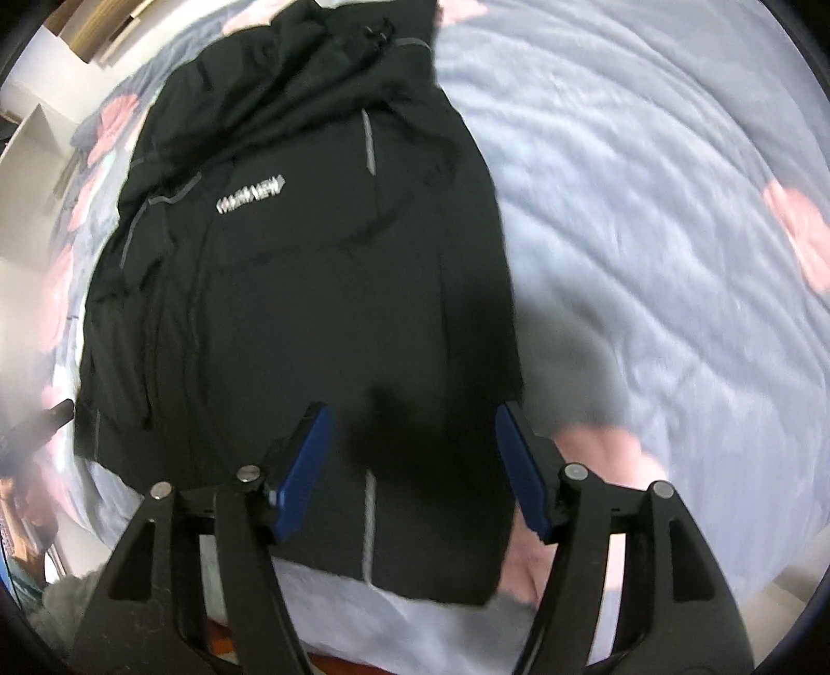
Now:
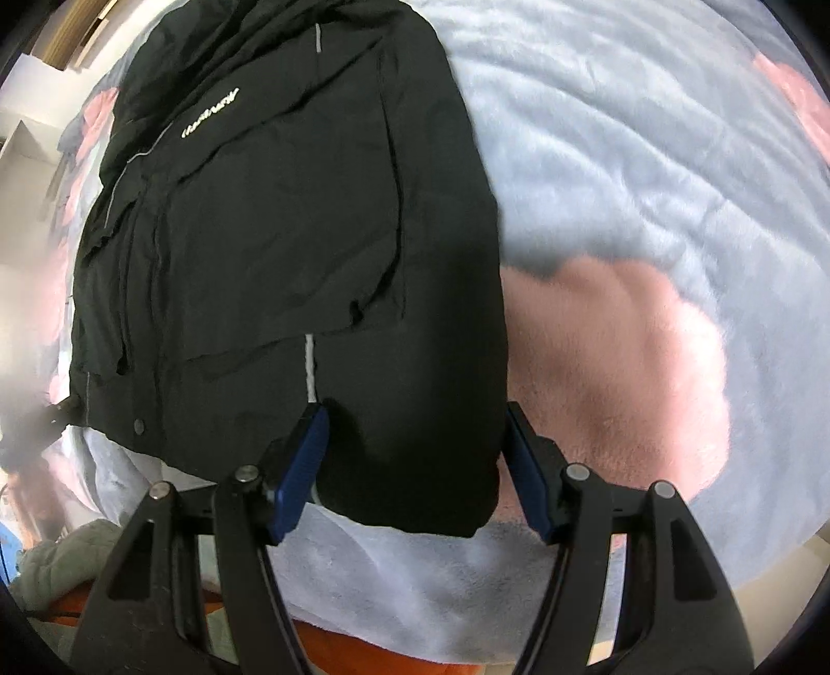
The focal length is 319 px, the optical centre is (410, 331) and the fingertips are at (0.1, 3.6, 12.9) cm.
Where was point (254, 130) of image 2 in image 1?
[308, 251]
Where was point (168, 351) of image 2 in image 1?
[208, 434]
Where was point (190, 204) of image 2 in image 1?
[234, 301]
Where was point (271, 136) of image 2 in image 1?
[327, 266]
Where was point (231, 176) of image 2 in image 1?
[283, 291]
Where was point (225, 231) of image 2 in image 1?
[277, 344]
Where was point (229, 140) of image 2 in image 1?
[279, 249]
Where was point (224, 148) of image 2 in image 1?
[276, 258]
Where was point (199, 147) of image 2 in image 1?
[240, 236]
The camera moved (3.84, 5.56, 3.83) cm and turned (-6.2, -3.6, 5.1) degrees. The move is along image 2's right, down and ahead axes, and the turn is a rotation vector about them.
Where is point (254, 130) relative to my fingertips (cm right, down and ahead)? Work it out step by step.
In image 1: (308, 251)
Lens distortion: too large to triangulate
Depth ≈ 16.5 cm
Right of the camera ≈ -10.6 cm
Down from the camera ≈ -13.6 cm
From the fingertips = (right, down, depth) − fingertips = (-10.6, -13.6, 16.5) − (0.1, 3.6, 12.9) = (-10.7, -17.2, 3.6) cm
If I closed now, would that point be between the fingertips? no
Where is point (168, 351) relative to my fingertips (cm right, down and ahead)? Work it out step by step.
In image 1: (208, 434)
Lens distortion: too large to triangulate
Depth ≈ 18.5 cm
Right of the camera ≈ -17.9 cm
Down from the camera ≈ 1.5 cm
From the fingertips = (right, down, depth) − fingertips = (-17.9, 1.5, 18.5) − (0.1, 3.6, 12.9) = (-18.0, -2.1, 5.6) cm
If I closed now, would that point be between the fingertips? no
